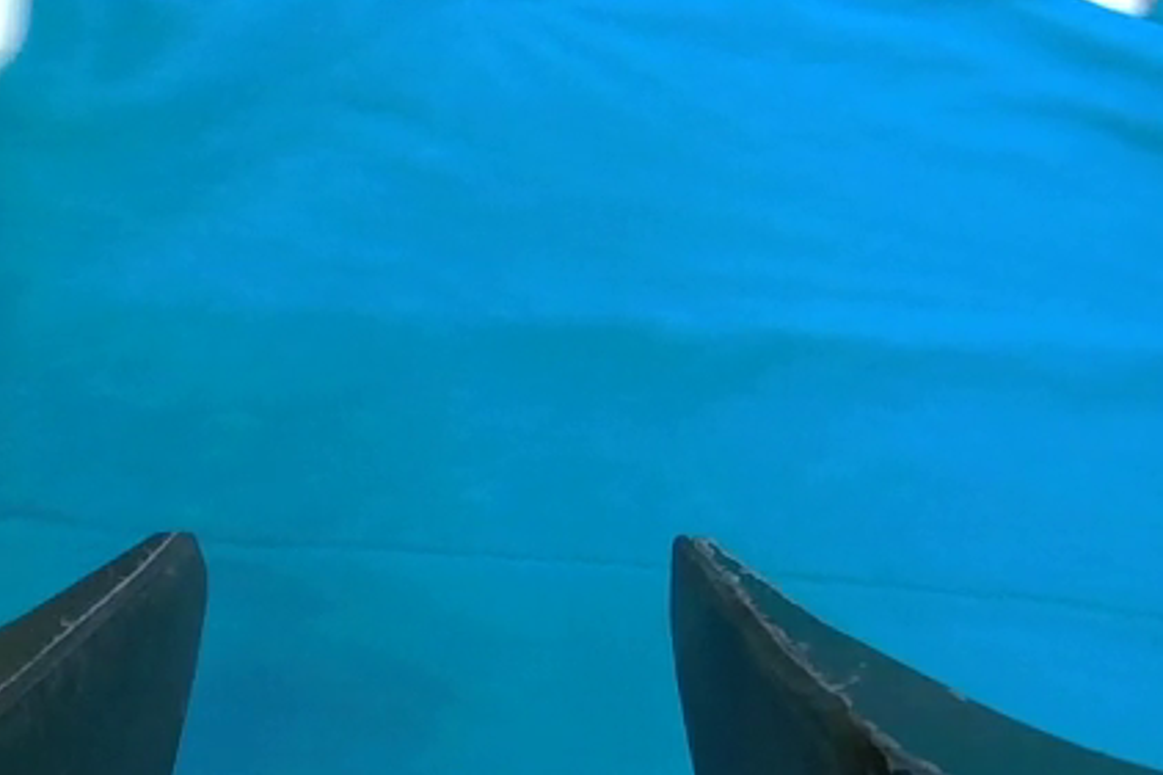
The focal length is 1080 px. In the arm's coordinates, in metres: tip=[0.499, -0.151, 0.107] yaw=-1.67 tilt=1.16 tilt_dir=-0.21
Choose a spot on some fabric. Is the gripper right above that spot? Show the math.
Fabric: pixel (478, 222)
Going straight down, the gripper lands at: (344, 615)
Error right in the picture ≈ 0.029 m
Error up in the picture ≈ 0.095 m
Picture right, in the arm's axes = (cos(yaw), sin(yaw)) = (cos(-1.67), sin(-1.67)) = (-0.099, -0.995)
Picture up, in the arm's axes = (-sin(yaw), cos(yaw)) = (0.995, -0.099)
Move = error right × picture right + error up × picture up = 0.029 × (-0.099, -0.995) + 0.095 × (0.995, -0.099) = (0.092, -0.038) m
New position = tip + move = (0.499, -0.151) + (0.092, -0.038) = (0.591, -0.189) m
Length of the move = √(0.092² + (-0.038)²) = 0.100 m
Lined up (within 0.02 m)? 0.100 ≥ 0.02, so no
